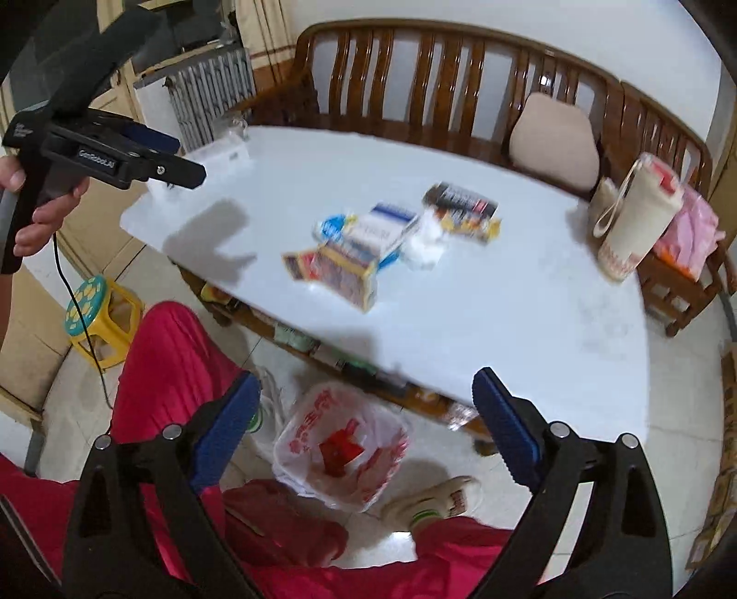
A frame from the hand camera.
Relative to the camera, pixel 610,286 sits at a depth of 32.0 centimeters.
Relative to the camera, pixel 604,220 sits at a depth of 30.8 centimeters.
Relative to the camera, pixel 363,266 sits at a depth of 27.2 centimeters.
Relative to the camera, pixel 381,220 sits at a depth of 33.5 centimeters.
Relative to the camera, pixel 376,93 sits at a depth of 118.1 centimeters.
